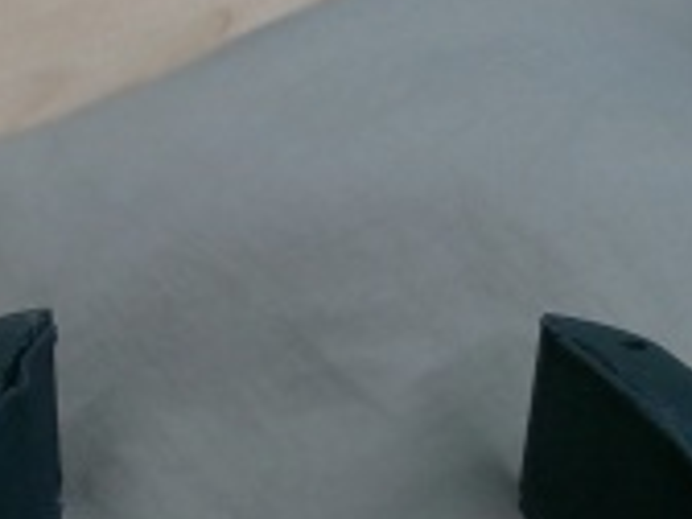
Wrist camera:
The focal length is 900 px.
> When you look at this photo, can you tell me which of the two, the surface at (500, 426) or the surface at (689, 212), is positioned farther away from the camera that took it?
surface at (689, 212)
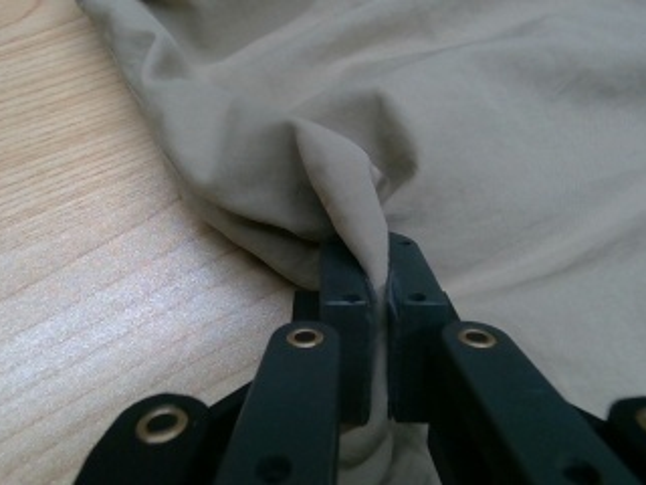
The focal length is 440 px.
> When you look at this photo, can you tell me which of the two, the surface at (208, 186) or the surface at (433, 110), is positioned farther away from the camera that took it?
surface at (433, 110)
